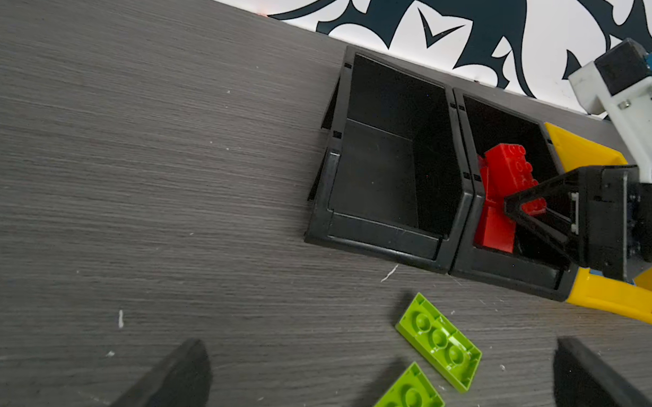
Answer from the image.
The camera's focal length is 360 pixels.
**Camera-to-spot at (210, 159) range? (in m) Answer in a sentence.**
The depth is 0.324 m.

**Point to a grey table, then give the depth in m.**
(75, 131), 0.306 m

